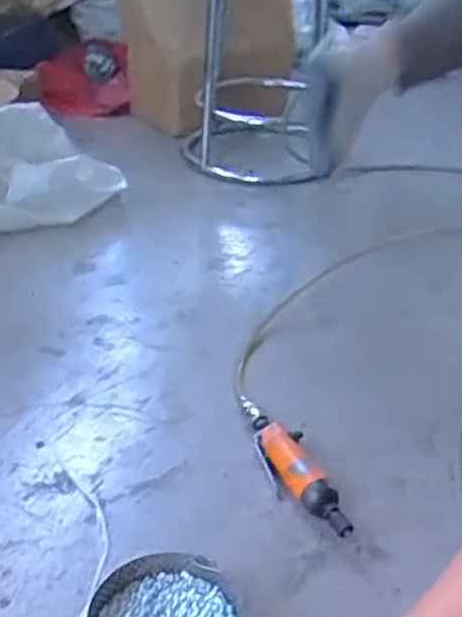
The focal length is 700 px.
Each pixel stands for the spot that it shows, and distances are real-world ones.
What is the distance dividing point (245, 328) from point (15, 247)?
480 millimetres

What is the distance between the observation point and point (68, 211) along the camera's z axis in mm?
1356

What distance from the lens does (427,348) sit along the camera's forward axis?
41.17 inches

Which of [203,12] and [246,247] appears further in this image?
[203,12]

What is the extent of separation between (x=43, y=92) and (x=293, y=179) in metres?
0.81

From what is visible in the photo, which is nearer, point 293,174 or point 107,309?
point 107,309

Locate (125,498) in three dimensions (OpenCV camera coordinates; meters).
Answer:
(-0.120, 0.216, 0.770)

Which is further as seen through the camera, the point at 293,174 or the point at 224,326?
the point at 293,174

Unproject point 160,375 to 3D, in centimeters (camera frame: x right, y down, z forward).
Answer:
(-9.9, 9.5, 96.9)

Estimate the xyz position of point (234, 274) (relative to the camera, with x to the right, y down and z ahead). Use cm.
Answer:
(0.6, -5.6, 122.3)

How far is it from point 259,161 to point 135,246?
457 millimetres

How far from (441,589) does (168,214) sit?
1.09 meters

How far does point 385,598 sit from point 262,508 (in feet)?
0.54

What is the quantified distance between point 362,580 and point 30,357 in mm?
568

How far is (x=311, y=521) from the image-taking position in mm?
729

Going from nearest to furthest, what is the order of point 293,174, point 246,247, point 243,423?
point 243,423, point 246,247, point 293,174

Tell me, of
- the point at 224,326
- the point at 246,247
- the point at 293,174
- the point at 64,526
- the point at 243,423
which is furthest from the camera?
the point at 293,174

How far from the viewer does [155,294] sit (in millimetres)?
1160

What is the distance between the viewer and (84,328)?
1.06 meters

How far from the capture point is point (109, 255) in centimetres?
127.7

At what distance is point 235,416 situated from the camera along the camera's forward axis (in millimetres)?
888

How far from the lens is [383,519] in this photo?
0.74 meters

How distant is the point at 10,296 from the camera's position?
44.10 inches
